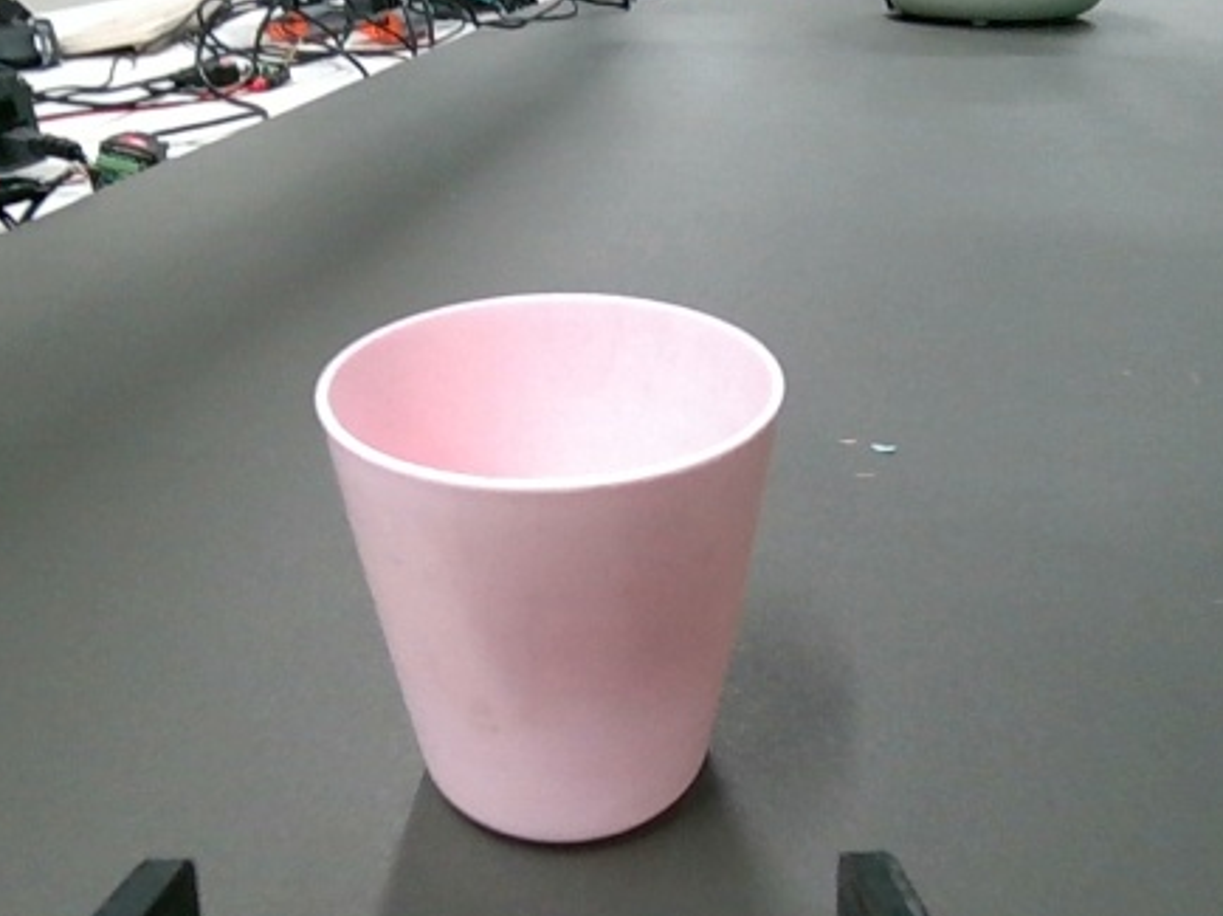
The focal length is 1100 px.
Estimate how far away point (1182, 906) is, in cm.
18.4
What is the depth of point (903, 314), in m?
0.428
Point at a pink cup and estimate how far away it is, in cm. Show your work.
Position in the image: (550, 458)
Opposite edges: (522, 297), (667, 804)
Span in pixels = √((667 - 522)² + (804 - 297)²) = 527 px
Actual span ≈ 10.0 cm
Distance = focal length × actual span / span in pixels = 1100 × 10.0 / 527 = 20.9 cm
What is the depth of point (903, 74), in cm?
91.6
